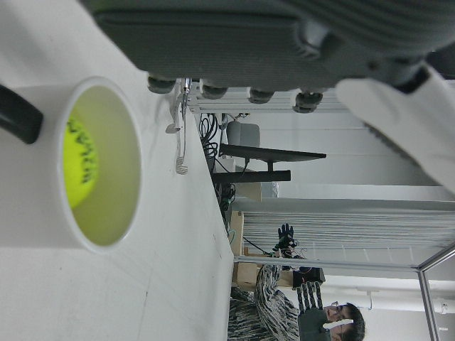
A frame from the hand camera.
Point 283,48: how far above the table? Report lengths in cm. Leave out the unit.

18.2

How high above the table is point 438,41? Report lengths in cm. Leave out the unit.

21.4

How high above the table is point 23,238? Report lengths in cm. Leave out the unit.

5.9

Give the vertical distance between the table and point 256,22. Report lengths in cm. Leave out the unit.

17.6

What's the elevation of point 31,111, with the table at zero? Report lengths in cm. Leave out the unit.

7.7

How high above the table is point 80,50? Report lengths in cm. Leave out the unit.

0.0

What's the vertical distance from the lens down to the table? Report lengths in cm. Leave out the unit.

18.0

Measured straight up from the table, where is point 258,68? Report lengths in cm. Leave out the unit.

17.6

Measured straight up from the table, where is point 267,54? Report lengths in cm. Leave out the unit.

17.8

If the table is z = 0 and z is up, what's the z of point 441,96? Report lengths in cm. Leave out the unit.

22.6

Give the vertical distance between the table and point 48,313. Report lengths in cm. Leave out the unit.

0.0

